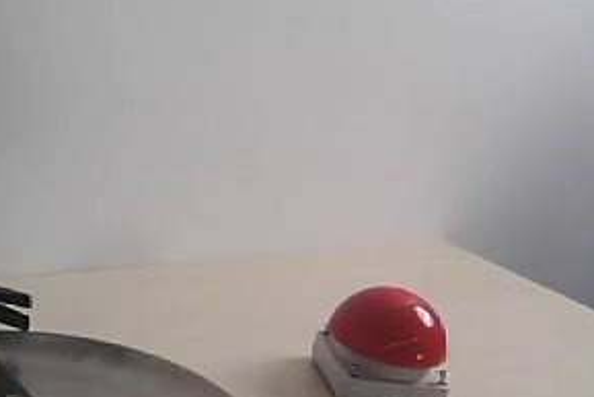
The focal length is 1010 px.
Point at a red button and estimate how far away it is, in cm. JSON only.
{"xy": [389, 326], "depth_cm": 70.7}
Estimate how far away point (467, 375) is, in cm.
83.5
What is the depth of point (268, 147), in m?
0.960
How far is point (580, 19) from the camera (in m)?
1.220
